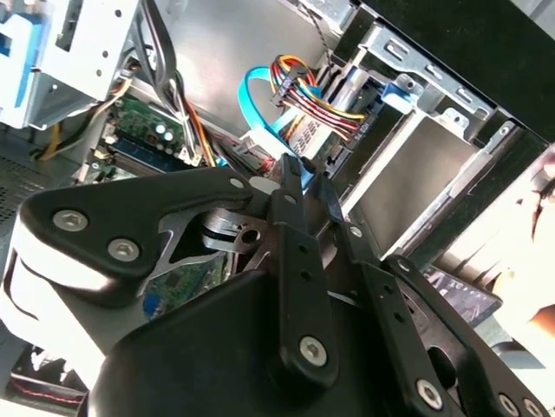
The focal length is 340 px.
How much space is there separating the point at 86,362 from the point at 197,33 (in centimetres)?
30.7

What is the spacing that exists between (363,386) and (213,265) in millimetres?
346

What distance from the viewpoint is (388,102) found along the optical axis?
184 mm

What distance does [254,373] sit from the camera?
0.062 metres

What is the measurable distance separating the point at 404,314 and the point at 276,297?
3.5cm

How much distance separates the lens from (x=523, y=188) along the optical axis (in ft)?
1.304

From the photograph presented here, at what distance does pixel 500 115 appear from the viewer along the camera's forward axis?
0.594ft

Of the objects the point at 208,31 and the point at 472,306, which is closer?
the point at 208,31

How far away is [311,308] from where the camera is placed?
0.074 m

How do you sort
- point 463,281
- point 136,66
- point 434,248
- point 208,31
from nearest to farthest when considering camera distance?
point 434,248 → point 136,66 → point 208,31 → point 463,281

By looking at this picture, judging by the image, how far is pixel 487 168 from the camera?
193 mm

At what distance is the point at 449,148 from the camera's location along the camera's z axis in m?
0.240

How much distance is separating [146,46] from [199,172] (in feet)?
0.506

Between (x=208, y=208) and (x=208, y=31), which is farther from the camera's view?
(x=208, y=31)

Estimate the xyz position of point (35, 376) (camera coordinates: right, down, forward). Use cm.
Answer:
(-21.2, 15.0, 29.9)

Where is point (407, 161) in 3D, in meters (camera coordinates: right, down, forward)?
(0.112, -0.039, 0.292)

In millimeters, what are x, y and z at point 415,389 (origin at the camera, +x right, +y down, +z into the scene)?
(27, 35, 65)

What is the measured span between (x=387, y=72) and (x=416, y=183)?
0.109m

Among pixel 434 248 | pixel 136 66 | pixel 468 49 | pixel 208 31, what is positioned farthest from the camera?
pixel 208 31

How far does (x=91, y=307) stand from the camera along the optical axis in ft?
0.221

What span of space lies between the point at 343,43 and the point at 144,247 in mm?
136

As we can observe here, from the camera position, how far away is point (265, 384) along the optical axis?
6.2 cm

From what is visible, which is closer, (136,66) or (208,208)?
(208,208)
